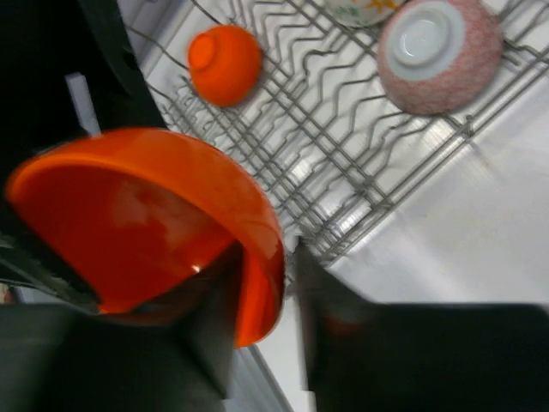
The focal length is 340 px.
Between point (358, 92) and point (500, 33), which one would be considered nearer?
point (500, 33)

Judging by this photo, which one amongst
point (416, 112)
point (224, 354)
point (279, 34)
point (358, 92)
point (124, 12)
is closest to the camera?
point (224, 354)

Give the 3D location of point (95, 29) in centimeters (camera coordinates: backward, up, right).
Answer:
(-14.7, 7.7, -8.2)

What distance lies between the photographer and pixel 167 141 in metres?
0.11

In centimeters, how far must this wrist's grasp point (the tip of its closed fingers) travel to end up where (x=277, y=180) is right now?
29.9

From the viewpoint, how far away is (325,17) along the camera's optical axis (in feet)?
1.37

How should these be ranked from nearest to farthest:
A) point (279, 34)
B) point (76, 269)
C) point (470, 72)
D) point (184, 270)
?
point (76, 269) < point (184, 270) < point (470, 72) < point (279, 34)

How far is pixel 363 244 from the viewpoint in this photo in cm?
38.7

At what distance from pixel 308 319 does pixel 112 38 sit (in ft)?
0.51

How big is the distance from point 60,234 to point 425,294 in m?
0.33

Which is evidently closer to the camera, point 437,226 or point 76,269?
point 76,269

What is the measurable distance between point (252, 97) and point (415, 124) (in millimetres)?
224

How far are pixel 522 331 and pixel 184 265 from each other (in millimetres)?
158

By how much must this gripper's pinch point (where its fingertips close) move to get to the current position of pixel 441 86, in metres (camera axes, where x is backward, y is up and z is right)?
(-0.156, 0.126, 0.151)

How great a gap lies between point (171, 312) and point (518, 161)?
0.35 m

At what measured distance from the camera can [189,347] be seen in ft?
0.20

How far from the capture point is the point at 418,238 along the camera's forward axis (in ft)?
1.17

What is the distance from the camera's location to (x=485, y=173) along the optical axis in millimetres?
326

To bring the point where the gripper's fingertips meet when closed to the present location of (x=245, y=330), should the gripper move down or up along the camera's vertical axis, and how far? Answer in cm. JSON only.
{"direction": "down", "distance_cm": 3.8}

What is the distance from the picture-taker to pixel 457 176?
1.112 feet

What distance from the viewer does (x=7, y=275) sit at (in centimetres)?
13.4

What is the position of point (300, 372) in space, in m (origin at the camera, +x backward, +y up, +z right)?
(-0.423, -0.213, 0.024)

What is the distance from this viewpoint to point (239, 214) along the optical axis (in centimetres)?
10.3

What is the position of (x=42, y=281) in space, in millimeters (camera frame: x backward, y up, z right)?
(-126, -29, -90)

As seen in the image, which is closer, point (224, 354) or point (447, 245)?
point (224, 354)

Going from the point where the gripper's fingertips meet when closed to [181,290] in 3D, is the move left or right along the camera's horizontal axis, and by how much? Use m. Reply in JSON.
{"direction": "left", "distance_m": 0.021}

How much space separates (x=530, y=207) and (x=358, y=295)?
30.6 cm
